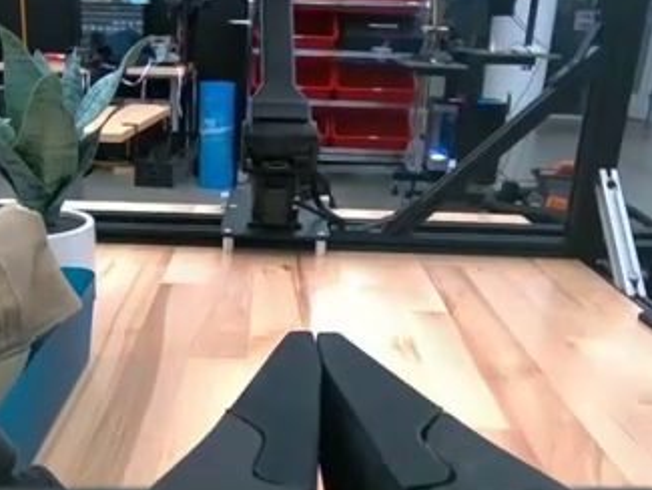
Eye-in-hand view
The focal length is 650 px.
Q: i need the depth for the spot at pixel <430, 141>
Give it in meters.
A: About 4.804 meters
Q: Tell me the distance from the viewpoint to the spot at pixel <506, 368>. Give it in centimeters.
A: About 52.9 centimeters
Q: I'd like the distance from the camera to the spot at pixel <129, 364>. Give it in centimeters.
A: About 48.7 centimeters
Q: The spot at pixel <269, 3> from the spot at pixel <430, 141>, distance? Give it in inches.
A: About 162.5 inches
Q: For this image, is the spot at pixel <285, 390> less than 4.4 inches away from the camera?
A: Yes
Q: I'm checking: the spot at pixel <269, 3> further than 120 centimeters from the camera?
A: No
